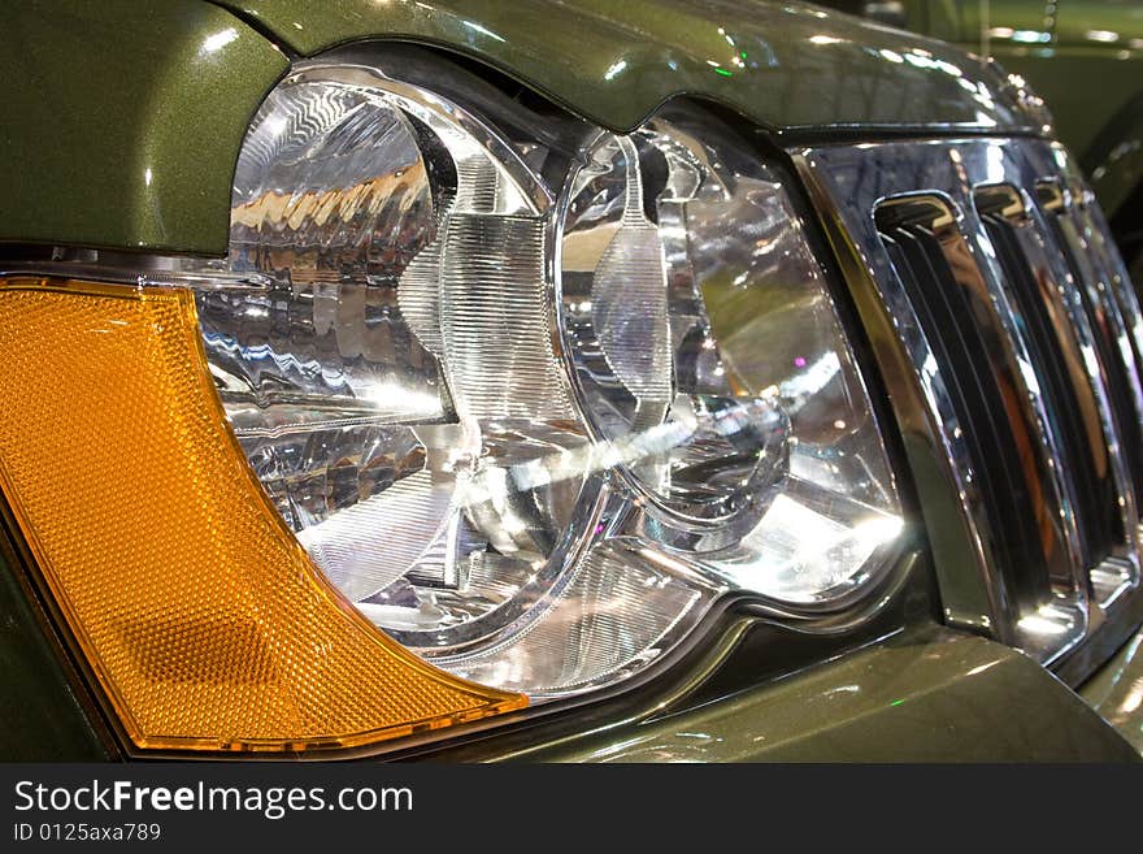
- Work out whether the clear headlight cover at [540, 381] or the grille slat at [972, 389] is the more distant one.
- the grille slat
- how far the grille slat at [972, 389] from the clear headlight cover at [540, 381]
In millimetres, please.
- 229 mm
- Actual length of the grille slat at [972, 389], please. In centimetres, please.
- 18 cm
